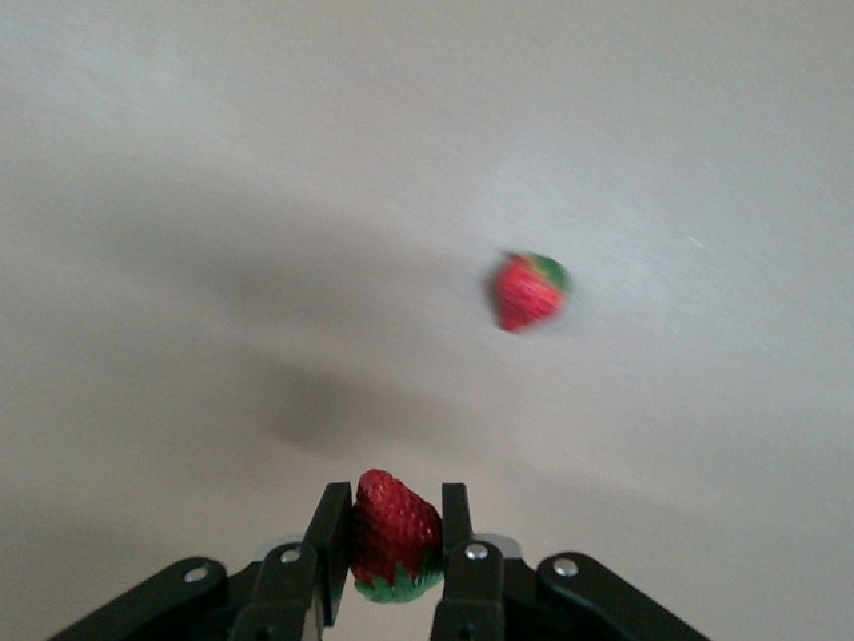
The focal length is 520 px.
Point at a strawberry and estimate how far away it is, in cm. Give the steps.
Position in the image: (395, 566)
Opposite edges: (396, 480), (396, 601)
Size in the image = 601 − 480 = 121 px
Real size ≈ 3.3 cm
Depth = focal length × real size ÷ size in the image = 520 × 3.3 ÷ 121 = 14.2 cm
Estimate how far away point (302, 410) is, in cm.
26.3
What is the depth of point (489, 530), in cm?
27.1
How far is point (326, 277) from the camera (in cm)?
25.3
